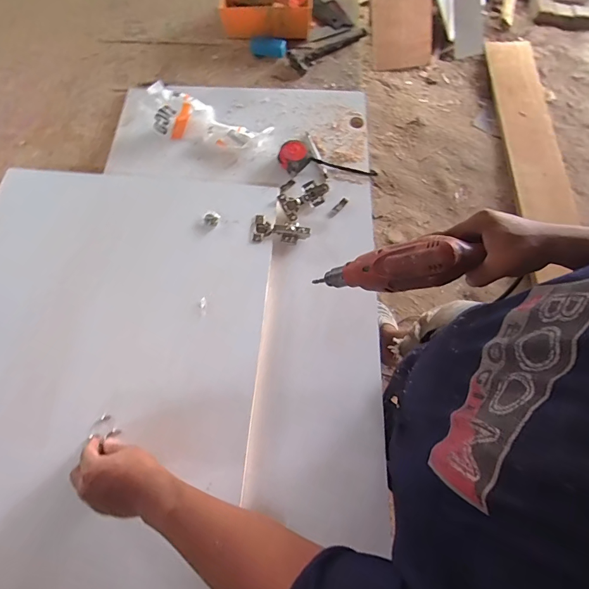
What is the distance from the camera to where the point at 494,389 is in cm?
33.7

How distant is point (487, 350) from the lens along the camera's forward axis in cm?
37.4

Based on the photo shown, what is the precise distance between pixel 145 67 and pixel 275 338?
0.818 metres

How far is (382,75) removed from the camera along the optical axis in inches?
81.29

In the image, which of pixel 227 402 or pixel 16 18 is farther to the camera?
pixel 16 18

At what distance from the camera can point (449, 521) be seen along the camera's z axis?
29.4cm

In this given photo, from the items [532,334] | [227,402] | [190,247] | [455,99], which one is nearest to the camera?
[532,334]

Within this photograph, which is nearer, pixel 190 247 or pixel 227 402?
pixel 227 402

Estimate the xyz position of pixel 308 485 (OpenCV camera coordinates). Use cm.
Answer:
(2.0, 28.3, 59.1)

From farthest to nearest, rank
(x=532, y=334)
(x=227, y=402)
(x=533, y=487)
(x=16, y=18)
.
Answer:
(x=16, y=18)
(x=227, y=402)
(x=532, y=334)
(x=533, y=487)

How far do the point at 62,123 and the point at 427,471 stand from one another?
1054 millimetres

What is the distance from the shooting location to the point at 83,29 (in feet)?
3.375

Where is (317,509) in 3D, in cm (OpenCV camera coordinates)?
(3.4, 31.0, 57.9)

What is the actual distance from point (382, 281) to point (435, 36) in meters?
2.340

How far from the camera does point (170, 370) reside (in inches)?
25.05

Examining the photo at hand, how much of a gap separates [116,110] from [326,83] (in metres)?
0.545

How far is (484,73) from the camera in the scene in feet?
6.966

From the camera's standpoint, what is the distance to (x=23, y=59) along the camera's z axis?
0.964 m

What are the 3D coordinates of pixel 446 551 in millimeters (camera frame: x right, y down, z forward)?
(107, 179, 282)

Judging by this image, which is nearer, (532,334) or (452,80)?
(532,334)

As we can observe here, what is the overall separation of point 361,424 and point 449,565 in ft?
1.214

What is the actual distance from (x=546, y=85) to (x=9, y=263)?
271.6cm

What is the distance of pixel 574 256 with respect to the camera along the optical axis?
1.449ft
